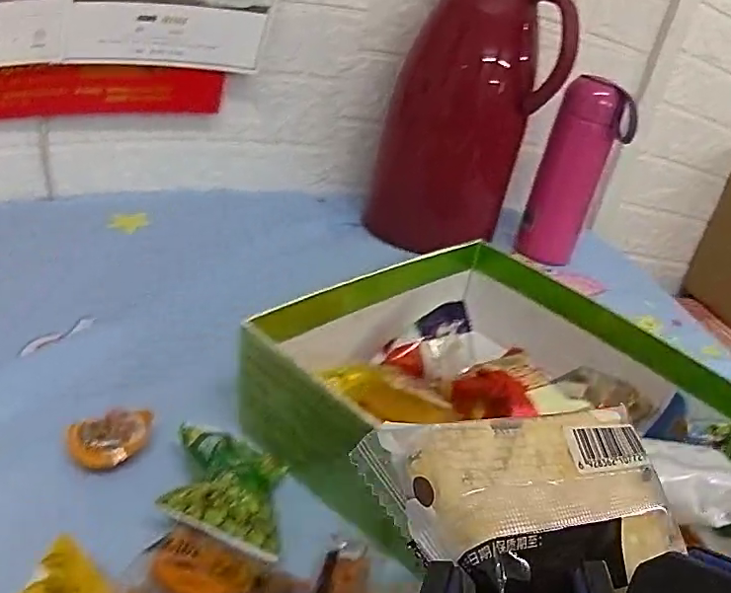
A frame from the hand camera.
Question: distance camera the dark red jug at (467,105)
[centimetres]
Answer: About 52.9 centimetres from the camera.

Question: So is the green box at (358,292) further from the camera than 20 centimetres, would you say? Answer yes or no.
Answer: Yes.

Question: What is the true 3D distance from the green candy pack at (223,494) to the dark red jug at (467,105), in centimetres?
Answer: Looks like 40.7 centimetres.

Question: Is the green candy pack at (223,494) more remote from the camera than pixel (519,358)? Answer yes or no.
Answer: No.

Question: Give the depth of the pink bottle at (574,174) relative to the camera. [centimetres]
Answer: Close to 57.0 centimetres.

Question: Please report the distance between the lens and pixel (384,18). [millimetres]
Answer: About 585 millimetres.

